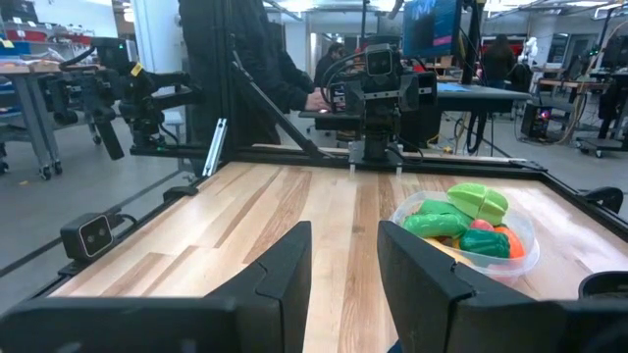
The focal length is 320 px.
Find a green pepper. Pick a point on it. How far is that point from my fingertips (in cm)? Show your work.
Where the fingertips would meet: pixel (346, 233), depth ≈ 10.9 cm
Green pepper: pixel (487, 243), depth ≈ 36.5 cm
Forward = object depth − fingertip depth = 36.5 − 10.9 = 25.6 cm
Right of the fingertips ≈ 18.7 cm
Down from the fingertips ≈ 5.6 cm
Distance = √(forward² + right² + down²) = √(25.6² + 18.7² + 5.6²) = 32.2 cm
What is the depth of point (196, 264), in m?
0.406
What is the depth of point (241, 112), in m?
0.799
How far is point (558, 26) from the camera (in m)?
4.386
